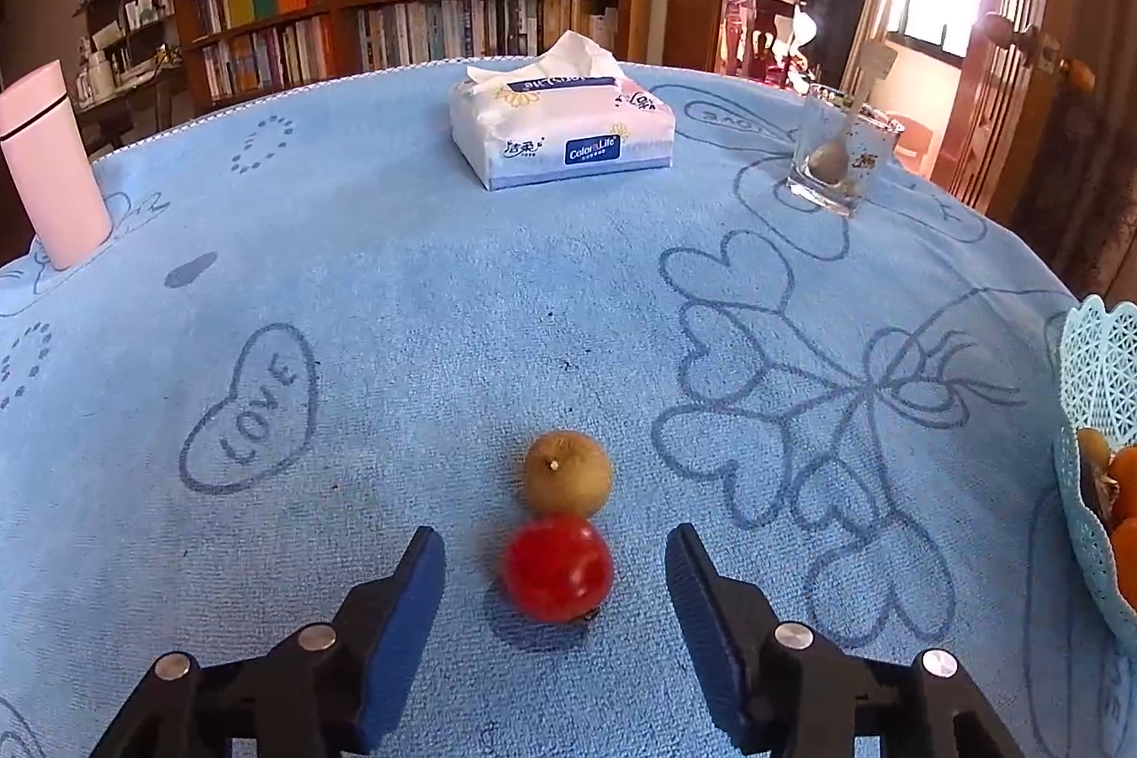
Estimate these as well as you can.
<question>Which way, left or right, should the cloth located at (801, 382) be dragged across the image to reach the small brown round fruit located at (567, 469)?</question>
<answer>left</answer>
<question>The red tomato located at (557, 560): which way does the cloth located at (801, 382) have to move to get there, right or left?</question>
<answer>left</answer>
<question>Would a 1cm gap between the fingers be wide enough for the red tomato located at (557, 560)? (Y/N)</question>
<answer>N</answer>
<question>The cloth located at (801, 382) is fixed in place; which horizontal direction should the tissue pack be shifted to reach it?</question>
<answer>right</answer>
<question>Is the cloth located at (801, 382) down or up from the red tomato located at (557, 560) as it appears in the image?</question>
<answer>up</answer>
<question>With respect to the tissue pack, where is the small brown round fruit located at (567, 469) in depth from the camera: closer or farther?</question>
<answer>closer</answer>
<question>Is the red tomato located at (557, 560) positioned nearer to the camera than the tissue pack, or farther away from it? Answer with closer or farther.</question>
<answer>closer</answer>
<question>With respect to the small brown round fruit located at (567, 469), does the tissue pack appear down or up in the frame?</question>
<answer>up</answer>
